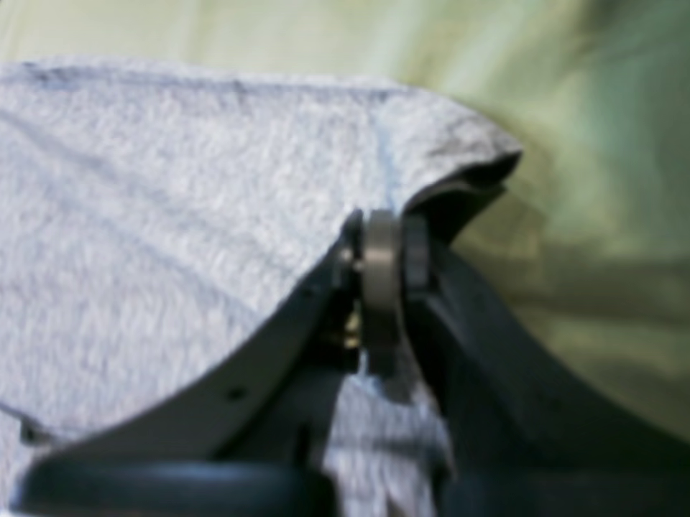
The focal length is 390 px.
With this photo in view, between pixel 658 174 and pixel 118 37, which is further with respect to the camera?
pixel 118 37

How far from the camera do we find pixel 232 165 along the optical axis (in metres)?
0.182

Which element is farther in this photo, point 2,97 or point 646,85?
point 2,97

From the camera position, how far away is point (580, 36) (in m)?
0.136

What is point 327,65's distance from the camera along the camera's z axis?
0.178m

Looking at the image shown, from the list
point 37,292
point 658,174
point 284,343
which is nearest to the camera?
point 284,343

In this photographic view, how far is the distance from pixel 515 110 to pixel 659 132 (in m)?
0.048

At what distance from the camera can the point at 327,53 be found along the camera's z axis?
0.179 metres

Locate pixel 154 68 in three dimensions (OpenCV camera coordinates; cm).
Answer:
(-9.8, -9.9, 21.7)

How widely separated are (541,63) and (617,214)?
64mm

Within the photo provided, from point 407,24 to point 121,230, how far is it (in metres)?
0.160

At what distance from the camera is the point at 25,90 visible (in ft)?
0.830

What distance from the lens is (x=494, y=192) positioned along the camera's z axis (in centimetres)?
13.8

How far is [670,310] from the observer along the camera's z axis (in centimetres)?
11.2

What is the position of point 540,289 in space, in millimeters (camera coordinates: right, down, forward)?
(68, 11, 129)

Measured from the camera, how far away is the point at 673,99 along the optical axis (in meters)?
0.121

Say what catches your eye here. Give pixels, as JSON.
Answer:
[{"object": "shirt", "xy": [145, 215]}]

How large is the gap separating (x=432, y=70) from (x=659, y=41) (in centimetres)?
8.1
